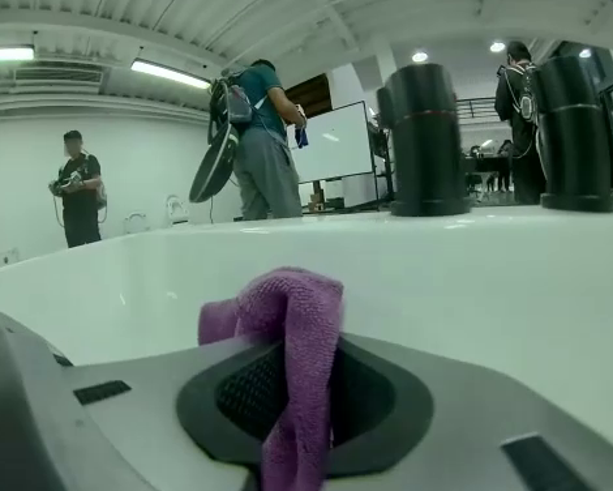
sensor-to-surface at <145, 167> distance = 266cm
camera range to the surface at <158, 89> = 232cm
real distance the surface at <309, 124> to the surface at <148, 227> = 286cm
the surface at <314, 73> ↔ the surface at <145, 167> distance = 319cm
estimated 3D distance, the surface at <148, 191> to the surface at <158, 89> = 179cm
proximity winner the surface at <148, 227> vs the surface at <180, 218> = the surface at <148, 227>
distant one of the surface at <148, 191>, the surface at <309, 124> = the surface at <148, 191>
